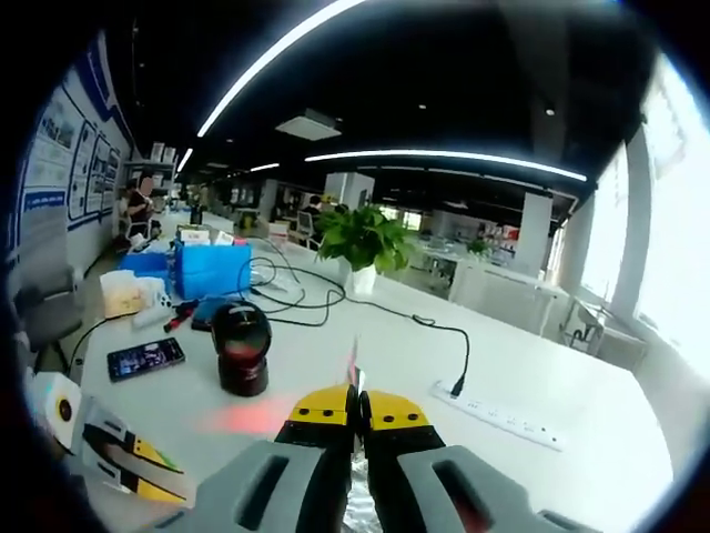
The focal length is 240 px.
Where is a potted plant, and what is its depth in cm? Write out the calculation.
Pixel: (361, 238)
Edges: (334, 212), (386, 270)
Apparent size = √((386 − 334)² + (270 − 212)²) = 78 px
Physical size ≈ 26.0 cm
Distance from the camera = focal length × physical size / apparent size = 240 × 26.0 / 78 = 80.0 cm
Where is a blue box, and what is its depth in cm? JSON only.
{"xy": [208, 271], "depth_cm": 52.3}
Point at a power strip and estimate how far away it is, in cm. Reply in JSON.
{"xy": [538, 433], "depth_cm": 25.9}
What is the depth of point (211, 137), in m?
4.085
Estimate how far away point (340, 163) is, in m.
5.411
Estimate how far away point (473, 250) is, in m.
3.548
